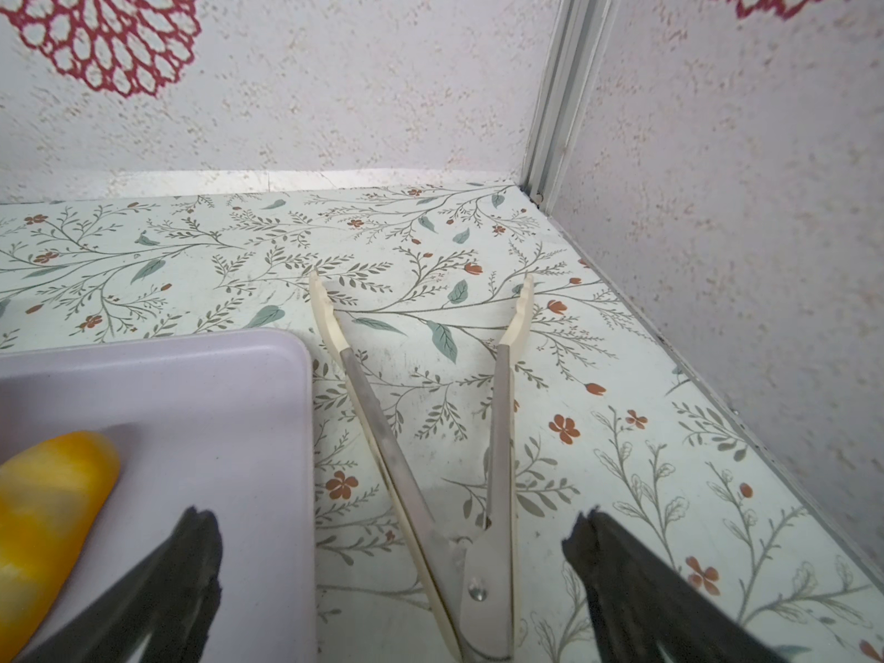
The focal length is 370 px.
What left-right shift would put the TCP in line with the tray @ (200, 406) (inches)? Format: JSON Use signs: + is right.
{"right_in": -4}

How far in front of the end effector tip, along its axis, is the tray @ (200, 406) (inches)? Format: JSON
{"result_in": 4}

